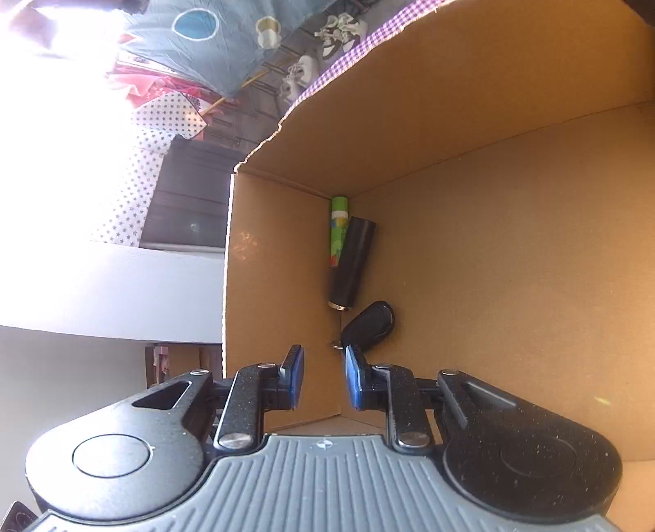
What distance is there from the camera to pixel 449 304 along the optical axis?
0.605 ft

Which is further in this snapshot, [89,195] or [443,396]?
[89,195]

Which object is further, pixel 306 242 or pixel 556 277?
pixel 306 242

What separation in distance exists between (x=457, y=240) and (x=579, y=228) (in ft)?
0.265

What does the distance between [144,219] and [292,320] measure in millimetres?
852

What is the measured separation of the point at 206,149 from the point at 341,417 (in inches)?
43.81

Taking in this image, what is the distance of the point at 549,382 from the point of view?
0.419 feet

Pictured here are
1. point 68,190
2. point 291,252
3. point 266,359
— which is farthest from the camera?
point 68,190

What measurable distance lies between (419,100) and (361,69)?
3.5cm

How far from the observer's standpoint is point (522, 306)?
0.147 metres

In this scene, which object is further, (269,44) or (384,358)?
(269,44)

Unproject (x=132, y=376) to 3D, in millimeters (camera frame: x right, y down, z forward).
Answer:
(-870, 439, 1133)

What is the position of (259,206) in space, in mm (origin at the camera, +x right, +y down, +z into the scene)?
(-50, -56, 225)

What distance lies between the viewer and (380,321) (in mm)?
218

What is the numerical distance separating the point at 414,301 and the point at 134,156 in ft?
3.415

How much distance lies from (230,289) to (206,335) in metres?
0.752

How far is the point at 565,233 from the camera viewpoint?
0.128 meters

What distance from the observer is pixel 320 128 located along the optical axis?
0.167 m

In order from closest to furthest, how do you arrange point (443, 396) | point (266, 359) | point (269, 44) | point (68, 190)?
point (443, 396)
point (266, 359)
point (68, 190)
point (269, 44)

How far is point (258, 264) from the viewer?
0.223 meters

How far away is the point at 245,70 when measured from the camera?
1211mm

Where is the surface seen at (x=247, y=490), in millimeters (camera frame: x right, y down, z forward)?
(-14, 37, 43)

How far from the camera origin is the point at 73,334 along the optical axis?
2.002 feet
